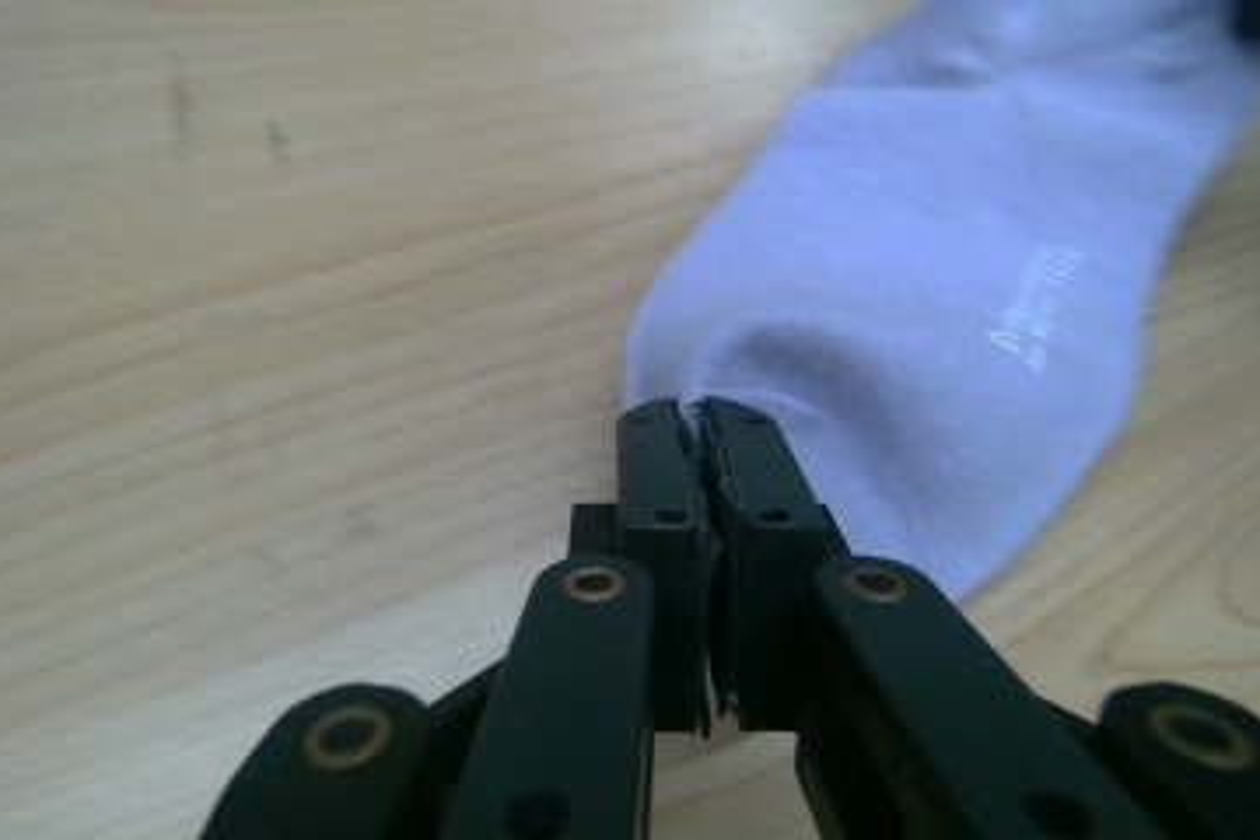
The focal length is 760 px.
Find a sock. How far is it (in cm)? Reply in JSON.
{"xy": [904, 292], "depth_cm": 14.5}
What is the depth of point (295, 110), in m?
0.183
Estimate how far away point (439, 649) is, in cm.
12.8
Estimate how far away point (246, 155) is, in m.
0.176
